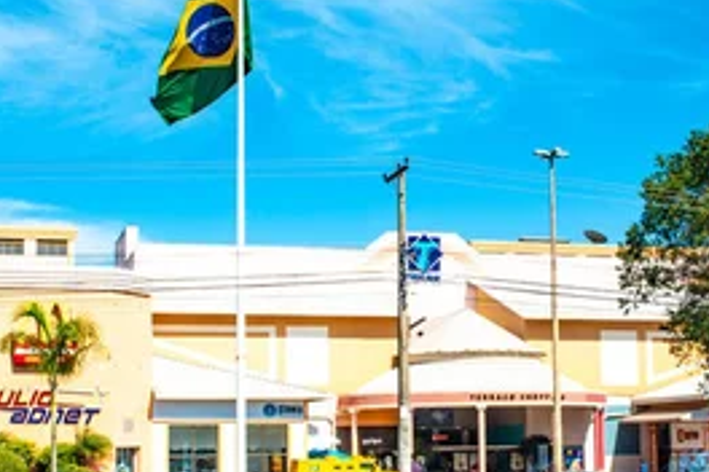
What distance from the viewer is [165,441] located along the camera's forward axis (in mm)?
57214

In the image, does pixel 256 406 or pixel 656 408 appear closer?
pixel 256 406

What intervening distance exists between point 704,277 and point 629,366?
78.5 ft

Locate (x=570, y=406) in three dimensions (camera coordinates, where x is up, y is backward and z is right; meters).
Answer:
(-7.20, -60.83, 9.13)

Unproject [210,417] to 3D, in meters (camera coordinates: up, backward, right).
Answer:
(-7.20, -57.31, -5.71)

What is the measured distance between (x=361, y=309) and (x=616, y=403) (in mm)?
13328

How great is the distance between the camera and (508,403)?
57719mm

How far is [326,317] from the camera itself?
2801 inches

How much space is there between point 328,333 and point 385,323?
284cm

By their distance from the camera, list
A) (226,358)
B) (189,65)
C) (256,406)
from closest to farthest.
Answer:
(189,65) → (256,406) → (226,358)

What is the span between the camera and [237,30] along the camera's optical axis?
3805 centimetres

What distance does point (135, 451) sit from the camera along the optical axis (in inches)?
2231

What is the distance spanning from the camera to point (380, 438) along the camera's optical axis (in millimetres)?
67300

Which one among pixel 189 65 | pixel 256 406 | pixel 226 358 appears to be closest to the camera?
pixel 189 65

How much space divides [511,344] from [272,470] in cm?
1243

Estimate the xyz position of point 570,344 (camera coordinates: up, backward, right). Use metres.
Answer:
(-5.47, -72.47, 10.86)

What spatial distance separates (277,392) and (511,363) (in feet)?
34.3

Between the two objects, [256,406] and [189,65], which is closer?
[189,65]

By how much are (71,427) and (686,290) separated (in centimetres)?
2382

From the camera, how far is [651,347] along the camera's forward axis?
7336cm

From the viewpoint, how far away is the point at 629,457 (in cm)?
6988

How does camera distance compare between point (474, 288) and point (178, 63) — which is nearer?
point (178, 63)

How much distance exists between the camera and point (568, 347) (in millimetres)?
72405
